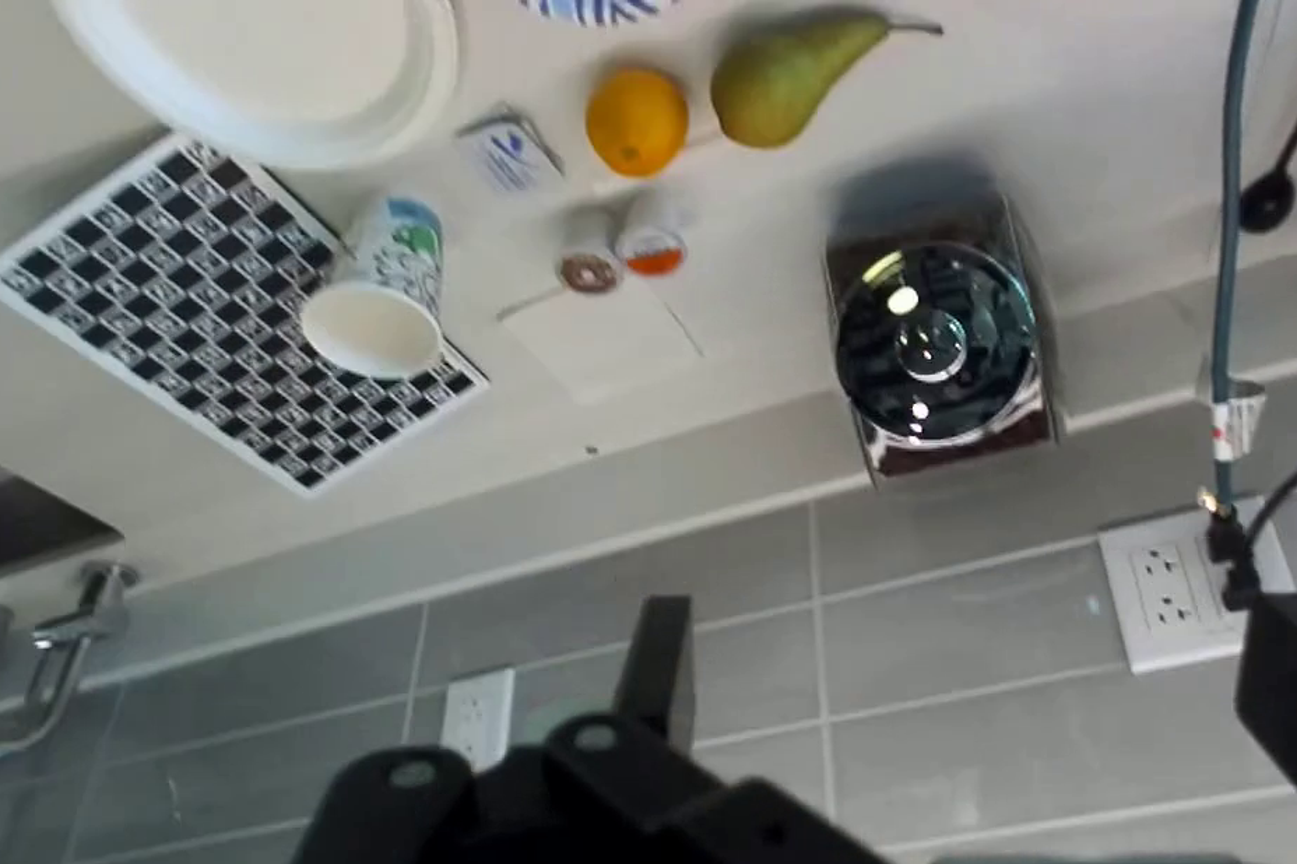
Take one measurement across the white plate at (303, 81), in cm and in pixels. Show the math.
True size ≈ 19.8 cm
Edges: (118, 85), (454, 85)
Apparent size = 454 − 118 = 336 px
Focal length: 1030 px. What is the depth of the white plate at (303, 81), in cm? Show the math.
Distance from the camera = focal length × true size / apparent size = 1030 × 19.8 / 336 = 60.7 cm
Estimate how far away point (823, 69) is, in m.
0.628
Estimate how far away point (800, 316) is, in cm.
85.9
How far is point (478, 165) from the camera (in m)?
0.718
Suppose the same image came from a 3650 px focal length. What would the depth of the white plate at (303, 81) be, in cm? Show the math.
Distance from the camera = focal length × true size / apparent size = 3650 × 19.8 / 336 = 215.1 cm
